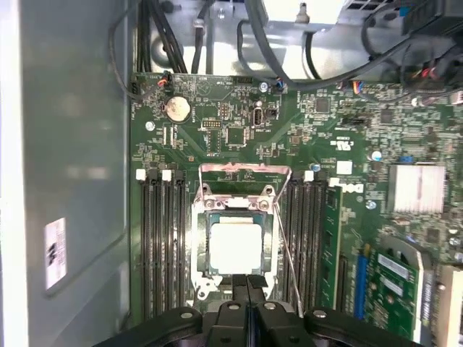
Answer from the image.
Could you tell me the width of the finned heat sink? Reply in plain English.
The true width of the finned heat sink is 4.9 cm.

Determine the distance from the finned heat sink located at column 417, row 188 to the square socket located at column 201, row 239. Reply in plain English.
As the crow flies, the finned heat sink to the square socket is 19.5 cm.

